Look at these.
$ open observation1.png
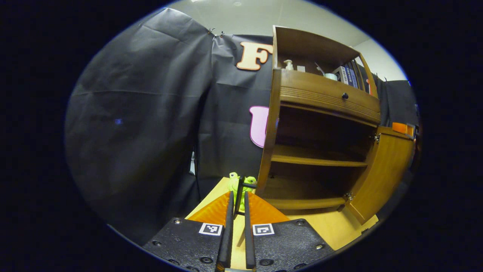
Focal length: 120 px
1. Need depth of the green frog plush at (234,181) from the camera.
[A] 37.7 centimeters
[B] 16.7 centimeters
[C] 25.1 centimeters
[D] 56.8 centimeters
D
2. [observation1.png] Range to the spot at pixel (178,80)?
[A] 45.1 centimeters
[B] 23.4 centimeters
A
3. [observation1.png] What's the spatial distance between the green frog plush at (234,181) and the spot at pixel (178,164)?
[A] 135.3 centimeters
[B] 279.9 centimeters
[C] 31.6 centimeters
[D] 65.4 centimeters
C
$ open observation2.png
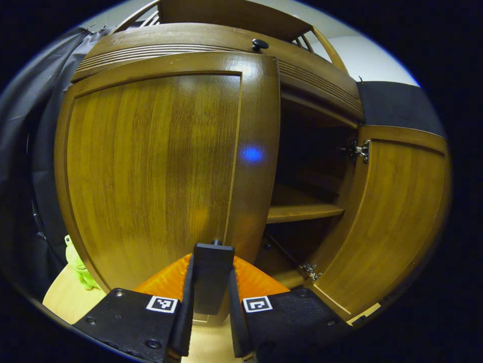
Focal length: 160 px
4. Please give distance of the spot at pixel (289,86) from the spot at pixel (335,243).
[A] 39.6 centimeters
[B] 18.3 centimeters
A
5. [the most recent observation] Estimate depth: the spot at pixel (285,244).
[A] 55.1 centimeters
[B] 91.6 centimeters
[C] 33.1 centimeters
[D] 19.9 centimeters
A
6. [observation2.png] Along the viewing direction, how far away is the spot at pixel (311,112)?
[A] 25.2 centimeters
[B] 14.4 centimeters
A
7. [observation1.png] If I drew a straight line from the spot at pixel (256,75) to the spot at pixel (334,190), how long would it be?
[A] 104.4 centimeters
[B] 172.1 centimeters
A
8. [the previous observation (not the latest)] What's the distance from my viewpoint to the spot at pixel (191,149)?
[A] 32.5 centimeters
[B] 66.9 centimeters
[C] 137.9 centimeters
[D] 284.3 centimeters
B
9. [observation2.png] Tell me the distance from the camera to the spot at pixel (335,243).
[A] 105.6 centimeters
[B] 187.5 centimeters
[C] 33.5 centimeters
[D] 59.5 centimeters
C
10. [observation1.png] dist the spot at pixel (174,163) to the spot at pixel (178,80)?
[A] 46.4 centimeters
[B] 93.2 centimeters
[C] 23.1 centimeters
A
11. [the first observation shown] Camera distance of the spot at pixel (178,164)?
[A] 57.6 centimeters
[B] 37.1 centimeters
A
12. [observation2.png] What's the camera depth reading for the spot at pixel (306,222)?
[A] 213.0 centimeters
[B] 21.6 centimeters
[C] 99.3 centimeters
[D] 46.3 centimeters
D
